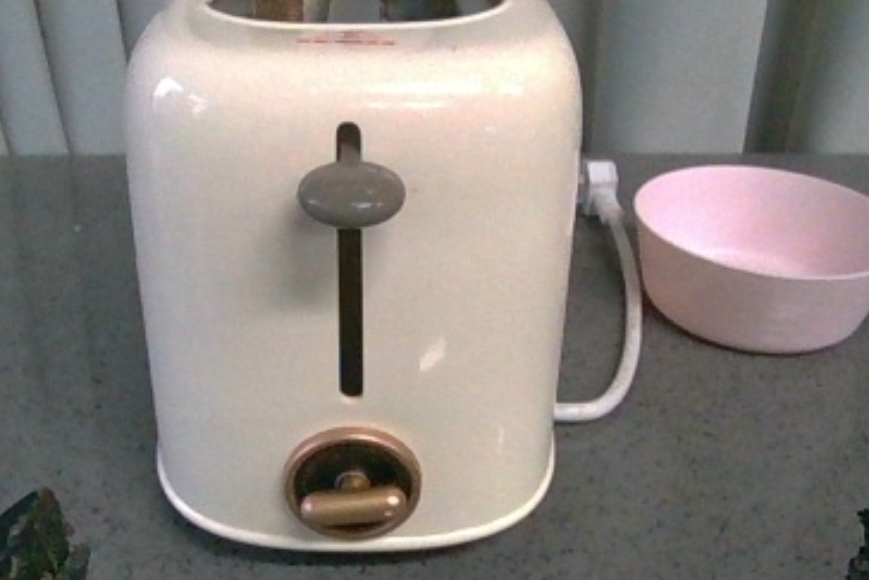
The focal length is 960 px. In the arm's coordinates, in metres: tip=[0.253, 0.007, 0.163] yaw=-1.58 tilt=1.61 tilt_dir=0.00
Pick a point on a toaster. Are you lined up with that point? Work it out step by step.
Toaster: at (356, 244)
Where the gripper would land, going straight down: below the image
Error right in the image ~ -0.010 m
Error up in the image ~ 0.133 m
Image right, in the arm's axes = (cos(yaw), sin(yaw)) = (cos(-1.58), sin(-1.58)) = (-0.009, -1.000)
Image up, in the arm's axes = (-sin(yaw), cos(yaw)) = (1.000, -0.009)
Move = error right * image right + error up * image up = -0.010 * (-0.009, -1.000) + 0.133 * (1.000, -0.009) = (0.133, 0.009) m
Target = tip + move = (0.253, 0.007) + (0.133, 0.009) = (0.386, 0.016) m
Length of the move = sqrt(0.133**2 + 0.009**2) = 0.133 m
Lined up (within 0.02 m)? 0.133 >= 0.02, so no
